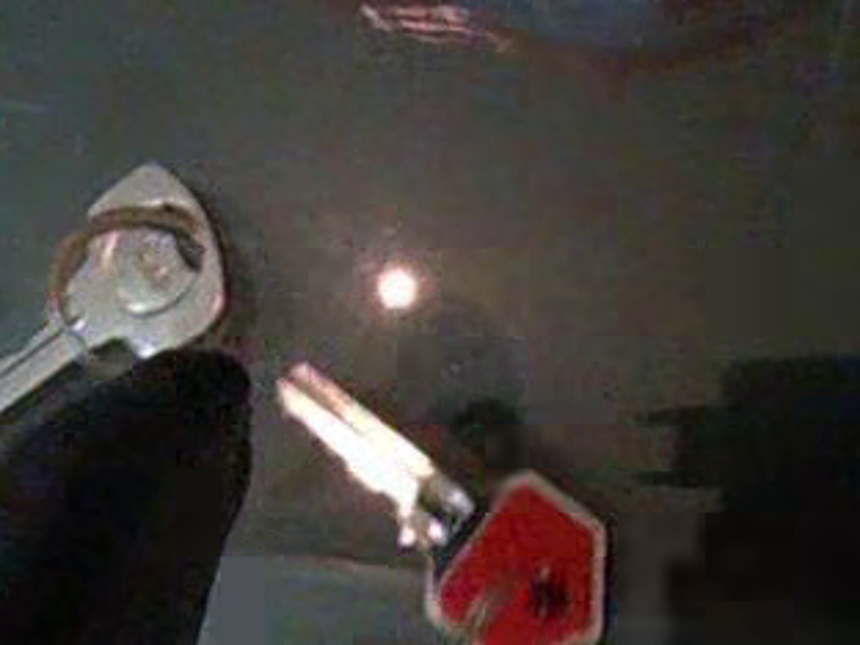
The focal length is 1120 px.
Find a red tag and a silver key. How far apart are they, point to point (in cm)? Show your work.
Red tag: at (519, 582), depth ≈ 13.4 cm
Silver key: at (133, 293), depth ≈ 14.1 cm
Gap in the image plane ≈ 6.0 cm
Depth gap = 14.1 - 13.4 = 0.7 cm
Distance = √(gap in the image plane² + depth gap²) = √(6.0² + 0.7²) = 6.0 cm
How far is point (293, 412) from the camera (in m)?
0.143
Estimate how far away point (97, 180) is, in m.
0.148
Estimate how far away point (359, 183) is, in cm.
14.5
